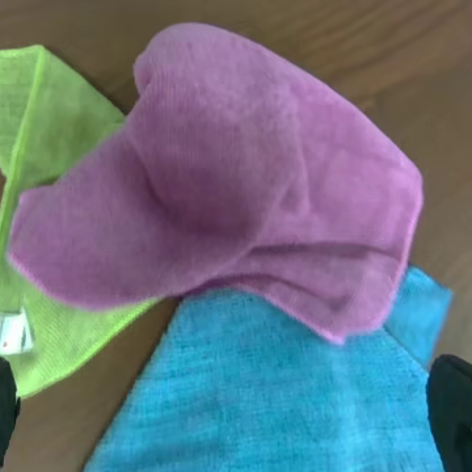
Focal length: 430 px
| jaw alignment to the green cloth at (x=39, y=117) (centimetres; positive means right and up) | -11.0, 2.8 |
